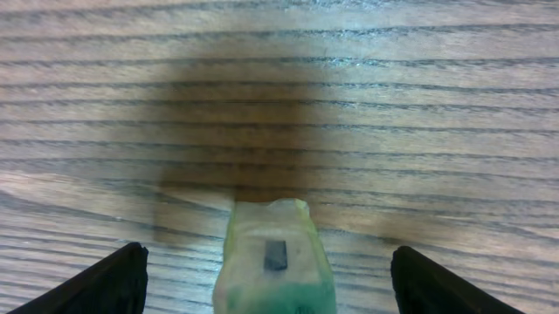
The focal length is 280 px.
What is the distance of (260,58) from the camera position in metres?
0.09

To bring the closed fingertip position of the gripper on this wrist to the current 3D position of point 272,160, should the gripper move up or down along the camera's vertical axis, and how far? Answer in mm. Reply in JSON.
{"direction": "up", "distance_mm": 33}

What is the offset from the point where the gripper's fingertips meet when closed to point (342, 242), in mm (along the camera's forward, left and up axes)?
(11, -25, 2)

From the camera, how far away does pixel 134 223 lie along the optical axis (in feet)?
0.35

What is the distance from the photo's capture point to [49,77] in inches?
3.76

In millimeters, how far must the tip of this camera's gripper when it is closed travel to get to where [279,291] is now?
40

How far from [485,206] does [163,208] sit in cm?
11.7

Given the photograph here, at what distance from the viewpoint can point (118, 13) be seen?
0.09m

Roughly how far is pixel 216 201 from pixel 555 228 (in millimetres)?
124

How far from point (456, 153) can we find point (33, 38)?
0.487 feet

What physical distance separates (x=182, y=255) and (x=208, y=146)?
4.4 cm

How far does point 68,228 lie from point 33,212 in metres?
0.01

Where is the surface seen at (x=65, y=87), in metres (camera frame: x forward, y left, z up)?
(0.096, 0.073, 0.023)

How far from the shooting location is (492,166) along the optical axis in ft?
0.32

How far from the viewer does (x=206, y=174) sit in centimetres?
10.1

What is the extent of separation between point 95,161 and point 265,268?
0.08m

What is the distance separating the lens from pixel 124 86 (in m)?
0.10

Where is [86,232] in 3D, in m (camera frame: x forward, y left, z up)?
(0.107, 0.073, -0.029)

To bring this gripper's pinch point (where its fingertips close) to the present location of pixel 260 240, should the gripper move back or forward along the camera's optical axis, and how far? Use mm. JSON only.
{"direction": "back", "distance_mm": 24}

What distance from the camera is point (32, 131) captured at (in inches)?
3.92

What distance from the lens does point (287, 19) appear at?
90 mm

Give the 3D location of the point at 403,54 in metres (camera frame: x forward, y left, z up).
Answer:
(0.092, -0.041, 0.033)
